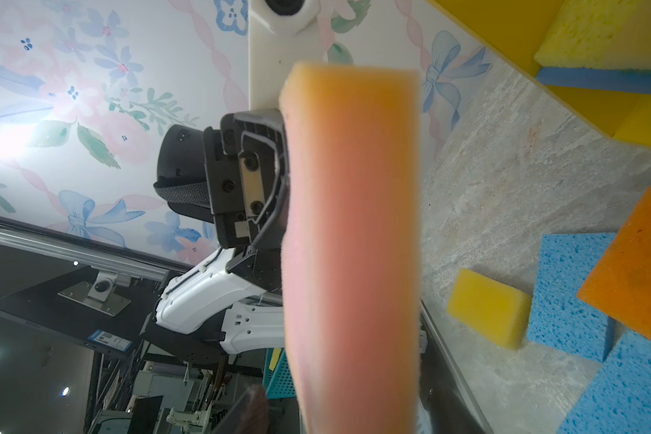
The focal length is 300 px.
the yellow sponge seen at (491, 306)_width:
7 cm
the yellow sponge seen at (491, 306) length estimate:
11 cm
